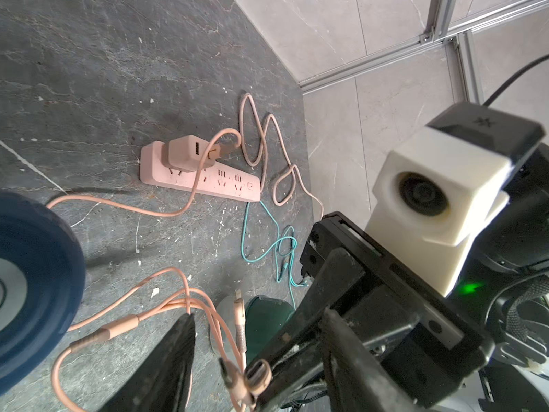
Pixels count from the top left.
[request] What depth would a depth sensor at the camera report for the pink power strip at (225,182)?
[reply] 13.6 inches
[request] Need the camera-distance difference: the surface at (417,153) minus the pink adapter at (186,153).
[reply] -5.6 inches
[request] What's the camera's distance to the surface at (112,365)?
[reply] 8.4 inches
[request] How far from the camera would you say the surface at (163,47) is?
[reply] 11.6 inches
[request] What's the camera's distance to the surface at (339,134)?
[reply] 33.1 inches
